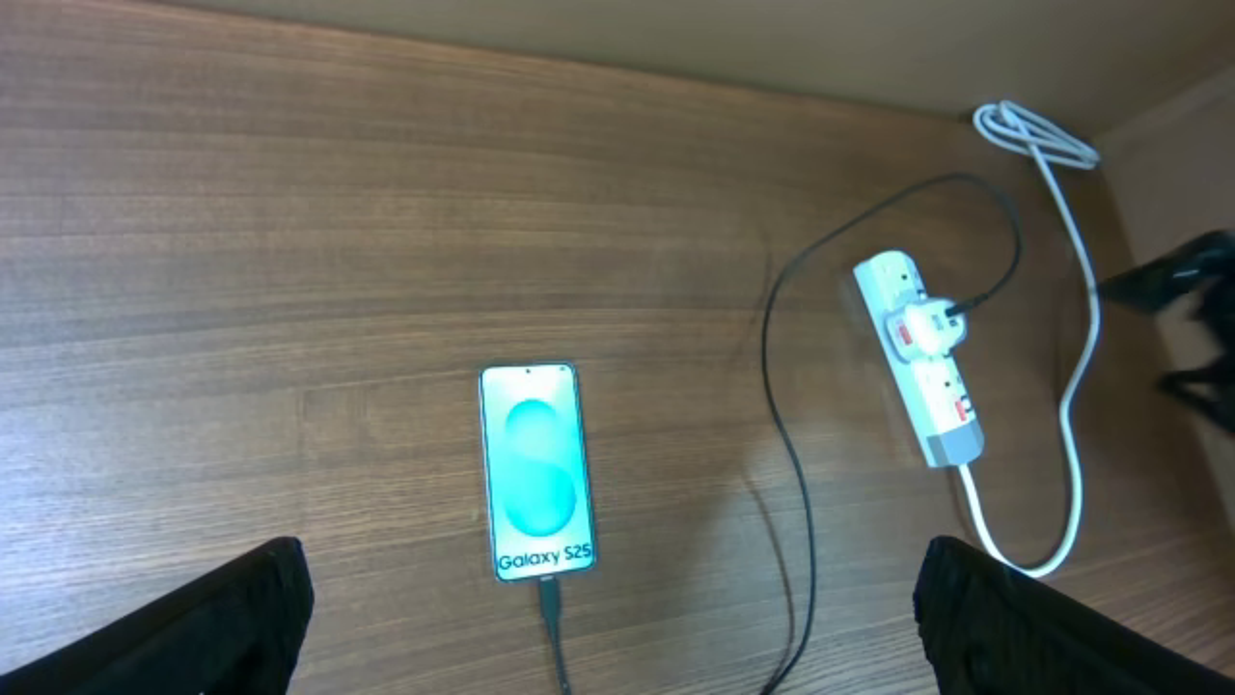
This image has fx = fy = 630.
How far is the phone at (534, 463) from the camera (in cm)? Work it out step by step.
Physical span ≈ 14.4 cm
Endpoints: (525, 366), (546, 573)
Apparent span = √((546 - 525)² + (573 - 366)²) = 208 px
Depth = focal length × physical span / apparent span = 630 × 14.4 / 208 = 43.6 cm
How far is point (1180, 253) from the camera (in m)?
0.424
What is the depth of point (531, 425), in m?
0.444
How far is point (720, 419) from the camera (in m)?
0.510
